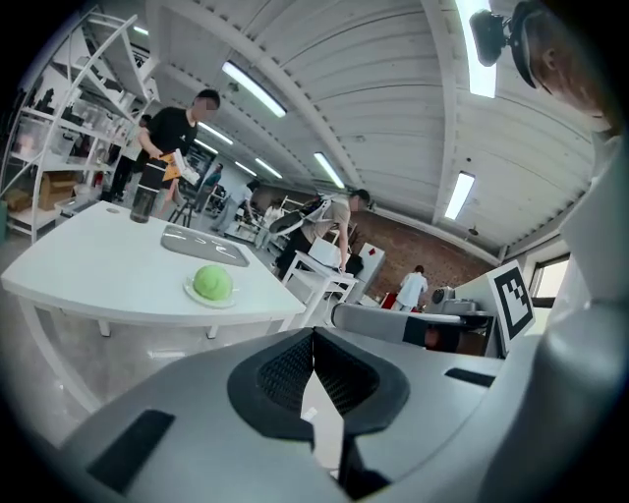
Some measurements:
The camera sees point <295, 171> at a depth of 4913 mm.
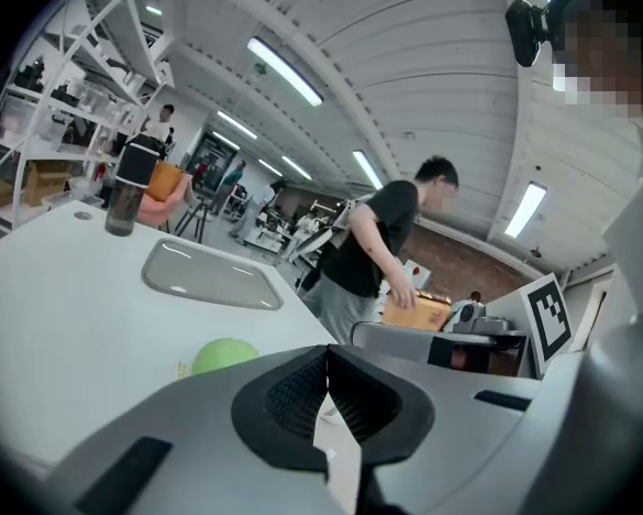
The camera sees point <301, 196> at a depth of 5973 mm.
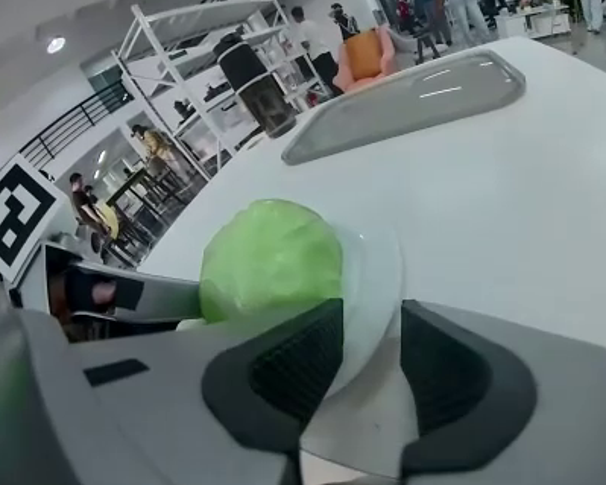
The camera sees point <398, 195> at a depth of 169 mm.
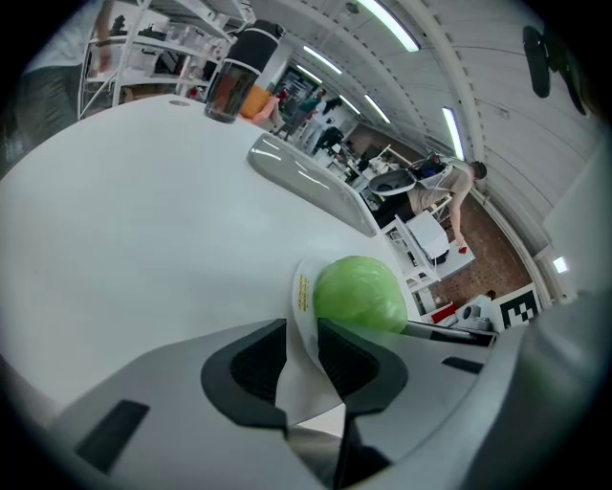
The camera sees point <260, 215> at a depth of 163 mm.
